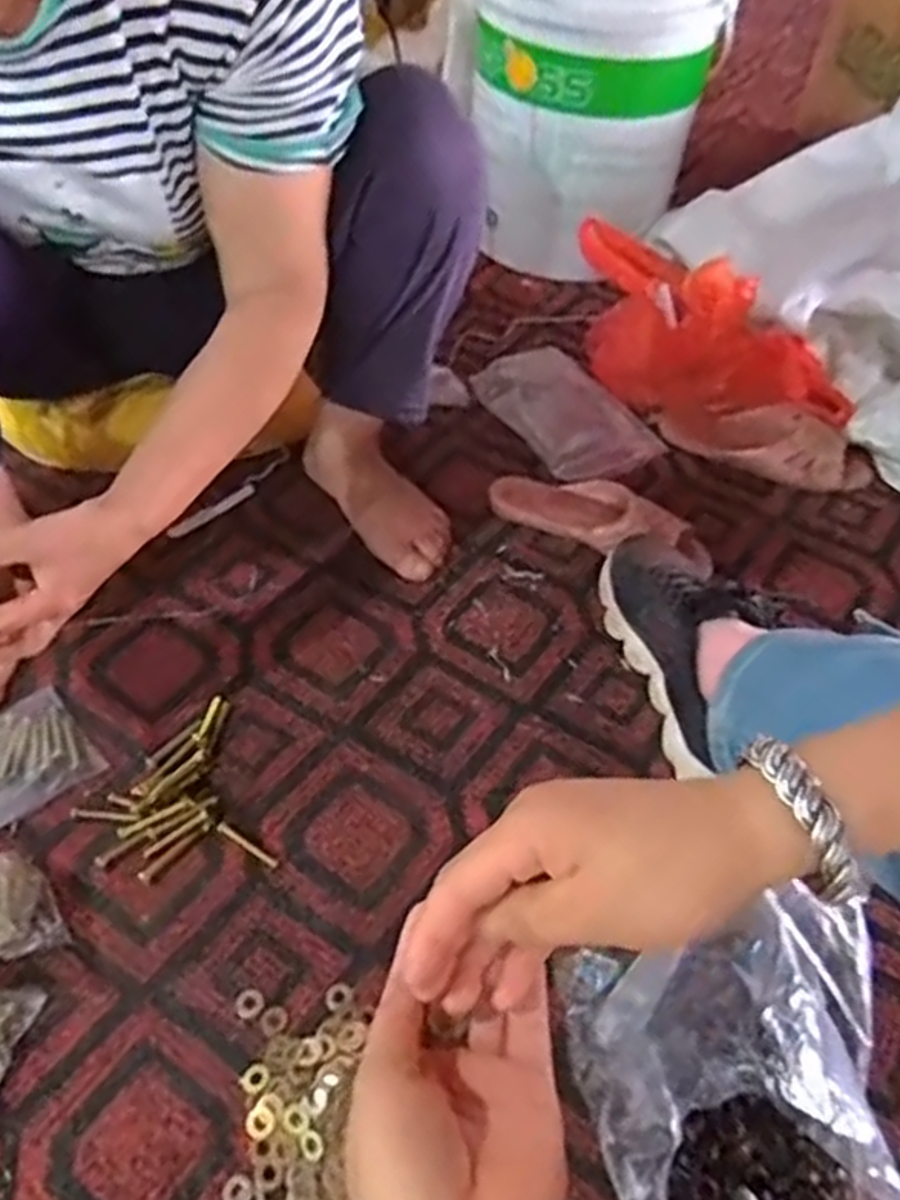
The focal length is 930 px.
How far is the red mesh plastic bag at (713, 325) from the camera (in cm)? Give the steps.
Opposite edges: (591, 326), (853, 411)
True size ~ 30.0 cm
Apparent size = sqrt((853 - 591)**2 + (411 - 326)**2) = 275 px
Distance from the camera = focal length * true size / apparent size = 930 * 30.0 / 275 = 101.5 cm
